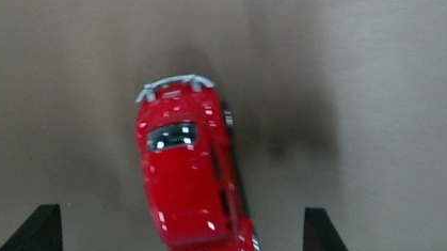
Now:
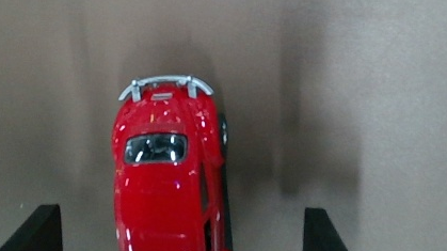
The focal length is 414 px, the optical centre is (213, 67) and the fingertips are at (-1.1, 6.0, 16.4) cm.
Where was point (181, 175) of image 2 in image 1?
[195, 158]
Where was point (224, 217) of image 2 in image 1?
[238, 189]
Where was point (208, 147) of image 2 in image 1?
[216, 131]
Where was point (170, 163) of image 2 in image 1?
[185, 149]
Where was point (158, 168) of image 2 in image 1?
[176, 153]
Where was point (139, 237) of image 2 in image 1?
[169, 212]
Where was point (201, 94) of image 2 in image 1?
[203, 88]
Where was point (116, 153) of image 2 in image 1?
[140, 146]
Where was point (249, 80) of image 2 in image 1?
[243, 70]
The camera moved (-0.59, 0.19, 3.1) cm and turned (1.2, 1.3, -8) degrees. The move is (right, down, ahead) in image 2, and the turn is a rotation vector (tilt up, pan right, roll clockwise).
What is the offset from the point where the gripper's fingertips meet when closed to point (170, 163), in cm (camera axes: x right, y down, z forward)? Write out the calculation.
In image 1: (185, 149)
Lens distortion: small, but the parallax is too slight for a reliable depth
Depth: about 14.8 cm
Right of the camera = (x - centre x) * depth / focal length = (170 - 213) * 14.8 / 414 = -1.5 cm
Down from the camera = (y - centre y) * depth / focal length = (163 - 67) * 14.8 / 414 = 3.4 cm
From the fingertips = (right, down, depth) - fingertips = (-1.5, 3.4, 14.8) - (-1.1, 6.0, 16.4) = (-0.4, -2.6, -1.6) cm
Would closing now pinch that exact spot? no
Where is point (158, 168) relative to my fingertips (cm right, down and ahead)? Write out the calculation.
In image 1: (176, 153)
Lens distortion: small, but the parallax is too slight for a reliable depth
Depth: about 14.8 cm
Right of the camera = (x - centre x) * depth / focal length = (158 - 213) * 14.8 / 414 = -2.0 cm
Down from the camera = (y - centre y) * depth / focal length = (168 - 67) * 14.8 / 414 = 3.6 cm
From the fingertips = (right, down, depth) - fingertips = (-2.0, 3.6, 14.8) - (-1.1, 6.0, 16.4) = (-0.9, -2.4, -1.6) cm
Would closing now pinch that exact spot? no
